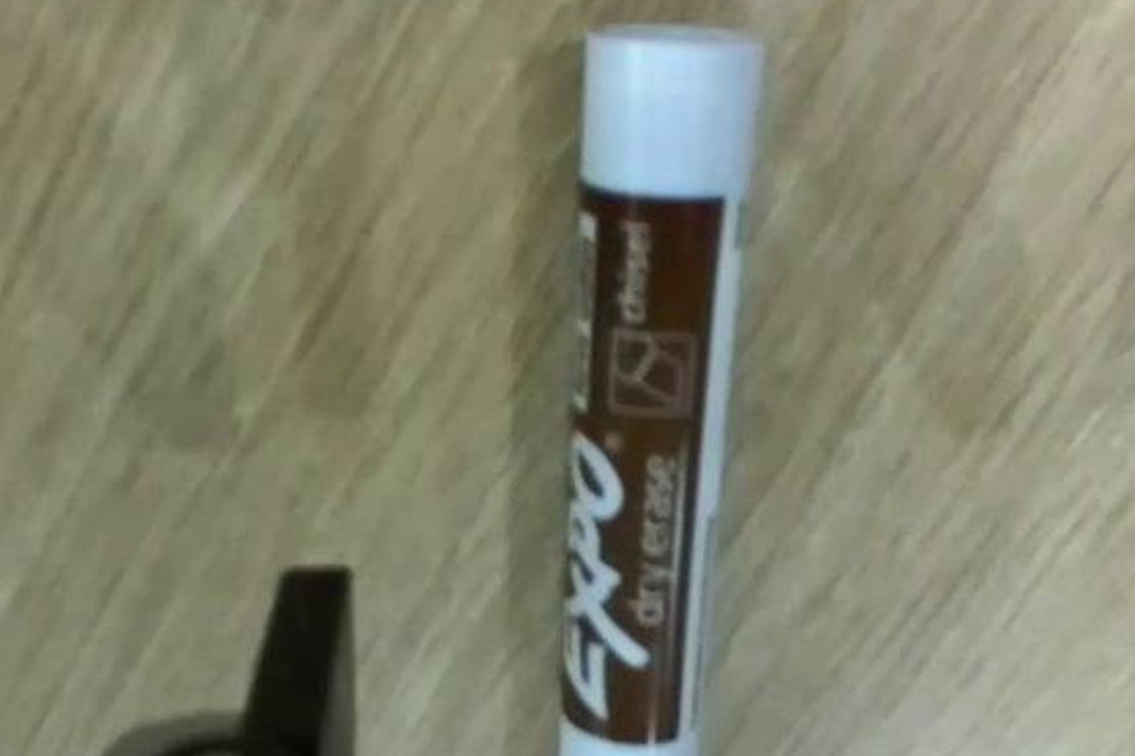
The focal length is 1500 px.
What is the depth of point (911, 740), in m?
0.186
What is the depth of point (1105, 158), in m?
0.159
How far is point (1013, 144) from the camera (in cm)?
15.8
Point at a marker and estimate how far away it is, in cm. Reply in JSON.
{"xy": [671, 74], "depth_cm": 14.0}
